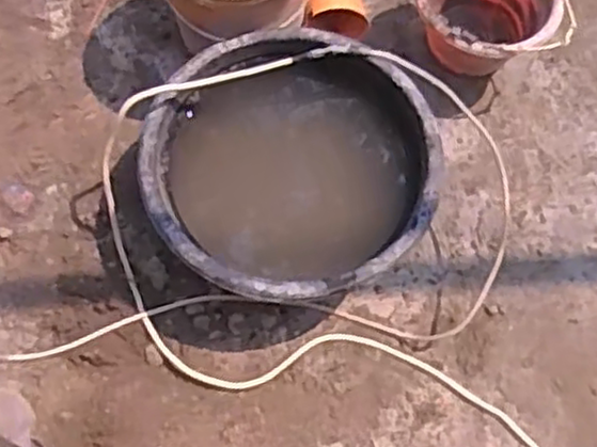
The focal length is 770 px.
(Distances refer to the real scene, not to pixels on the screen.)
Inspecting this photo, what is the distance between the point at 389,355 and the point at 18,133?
0.865 m

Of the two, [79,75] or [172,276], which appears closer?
[172,276]

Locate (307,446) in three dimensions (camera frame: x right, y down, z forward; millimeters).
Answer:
(14, 375, 1345)

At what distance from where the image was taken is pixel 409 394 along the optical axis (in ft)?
4.588

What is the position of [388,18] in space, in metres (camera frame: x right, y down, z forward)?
(0.197, -0.454, 1.680)

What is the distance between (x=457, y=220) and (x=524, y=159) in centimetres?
20.1

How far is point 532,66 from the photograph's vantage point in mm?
1635

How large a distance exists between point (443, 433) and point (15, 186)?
0.937 m

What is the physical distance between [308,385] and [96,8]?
937 mm

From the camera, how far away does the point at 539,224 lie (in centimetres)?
151.7

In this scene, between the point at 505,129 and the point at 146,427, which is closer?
the point at 146,427

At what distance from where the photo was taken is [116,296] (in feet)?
4.684

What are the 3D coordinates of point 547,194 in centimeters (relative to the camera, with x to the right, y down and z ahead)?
(49.2, -5.9, 153.8)

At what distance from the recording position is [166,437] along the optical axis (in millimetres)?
1336

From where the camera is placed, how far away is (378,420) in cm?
138.1

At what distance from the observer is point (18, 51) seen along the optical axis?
5.400ft

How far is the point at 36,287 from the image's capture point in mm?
1447

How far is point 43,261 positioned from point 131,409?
0.337 meters

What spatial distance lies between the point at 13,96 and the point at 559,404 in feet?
3.995

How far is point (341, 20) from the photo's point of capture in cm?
156.2
